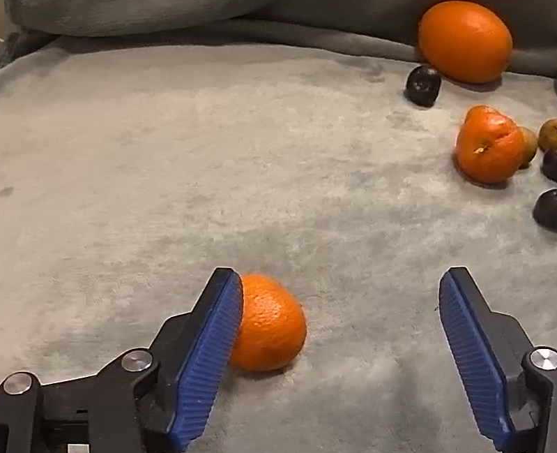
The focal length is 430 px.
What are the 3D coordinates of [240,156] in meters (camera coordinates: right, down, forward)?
(-0.021, -0.037, 0.229)

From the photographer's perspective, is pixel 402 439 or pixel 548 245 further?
pixel 548 245

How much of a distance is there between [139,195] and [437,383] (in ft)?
0.526

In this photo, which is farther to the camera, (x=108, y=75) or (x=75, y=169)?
(x=108, y=75)

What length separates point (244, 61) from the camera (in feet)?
0.938

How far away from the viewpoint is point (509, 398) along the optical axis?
2.47 inches

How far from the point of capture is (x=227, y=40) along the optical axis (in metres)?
0.303

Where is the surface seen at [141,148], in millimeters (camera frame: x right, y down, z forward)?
(-77, -41, 227)

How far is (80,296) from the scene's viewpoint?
0.169 m

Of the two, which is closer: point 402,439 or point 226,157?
point 402,439

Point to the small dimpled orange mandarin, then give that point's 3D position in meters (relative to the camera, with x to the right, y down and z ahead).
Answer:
(270, 324), at (-0.003, 0.033, 0.144)

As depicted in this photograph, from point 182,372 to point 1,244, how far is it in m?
0.157

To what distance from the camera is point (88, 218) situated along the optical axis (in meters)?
0.195

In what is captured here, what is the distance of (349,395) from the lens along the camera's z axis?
0.152 metres

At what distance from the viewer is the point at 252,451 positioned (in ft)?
0.448

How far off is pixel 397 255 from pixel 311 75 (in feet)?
0.483

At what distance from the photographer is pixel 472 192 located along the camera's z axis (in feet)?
0.730

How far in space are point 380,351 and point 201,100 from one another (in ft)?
0.593

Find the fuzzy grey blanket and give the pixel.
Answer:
[86,191]
